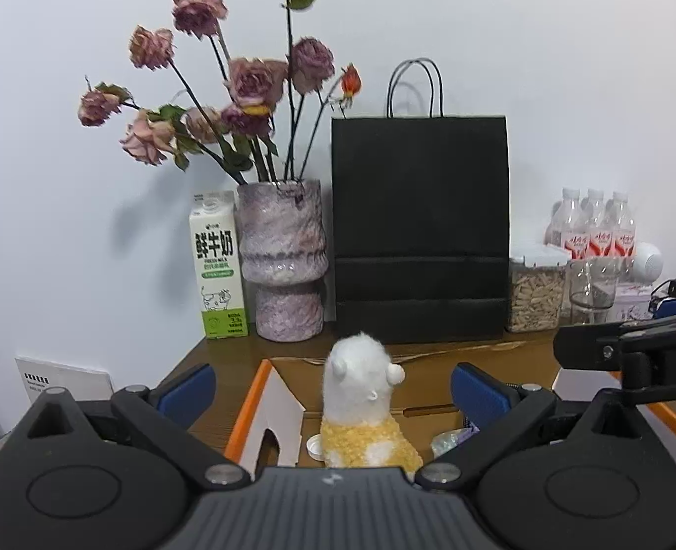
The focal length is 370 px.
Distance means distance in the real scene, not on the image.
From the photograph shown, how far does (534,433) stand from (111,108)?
0.59 m

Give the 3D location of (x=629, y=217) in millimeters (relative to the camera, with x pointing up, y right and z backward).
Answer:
(108, 554, -537)

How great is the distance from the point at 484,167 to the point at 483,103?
174 millimetres

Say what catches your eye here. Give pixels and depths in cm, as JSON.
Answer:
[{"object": "milk carton", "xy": [218, 270], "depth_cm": 56.1}, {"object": "black paper bag", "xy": [419, 230], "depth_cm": 50.9}]

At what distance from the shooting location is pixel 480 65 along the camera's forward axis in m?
0.54

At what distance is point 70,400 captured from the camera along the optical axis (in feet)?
0.24

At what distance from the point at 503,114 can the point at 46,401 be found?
2.229 ft

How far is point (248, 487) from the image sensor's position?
0.179 feet

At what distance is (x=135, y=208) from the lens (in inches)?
25.73

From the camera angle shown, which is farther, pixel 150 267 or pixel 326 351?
pixel 150 267

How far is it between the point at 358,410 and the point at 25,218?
0.94 metres

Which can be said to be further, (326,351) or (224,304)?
(224,304)

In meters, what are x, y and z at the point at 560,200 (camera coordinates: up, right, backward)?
(0.135, 0.407, -0.580)

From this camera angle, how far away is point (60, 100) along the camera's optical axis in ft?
1.98

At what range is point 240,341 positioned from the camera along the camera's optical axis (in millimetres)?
571

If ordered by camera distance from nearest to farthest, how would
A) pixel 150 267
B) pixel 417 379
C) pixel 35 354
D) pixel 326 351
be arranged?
pixel 417 379
pixel 326 351
pixel 150 267
pixel 35 354

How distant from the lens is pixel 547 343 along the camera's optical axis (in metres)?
0.35

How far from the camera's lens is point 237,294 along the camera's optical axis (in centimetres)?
57.4
